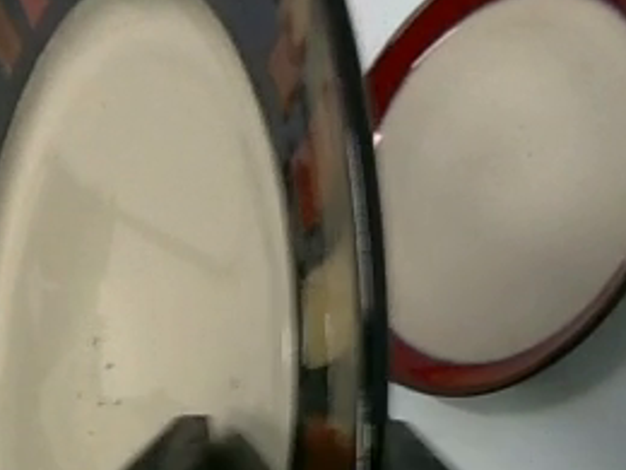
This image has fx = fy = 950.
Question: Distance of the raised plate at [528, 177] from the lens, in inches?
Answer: 16.6 in

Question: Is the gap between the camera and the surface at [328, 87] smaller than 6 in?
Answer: yes

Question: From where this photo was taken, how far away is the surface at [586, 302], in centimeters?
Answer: 38.0 cm

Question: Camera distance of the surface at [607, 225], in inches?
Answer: 15.1 in

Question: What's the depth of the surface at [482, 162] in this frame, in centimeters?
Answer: 44.6 cm

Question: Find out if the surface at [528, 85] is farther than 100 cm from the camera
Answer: no

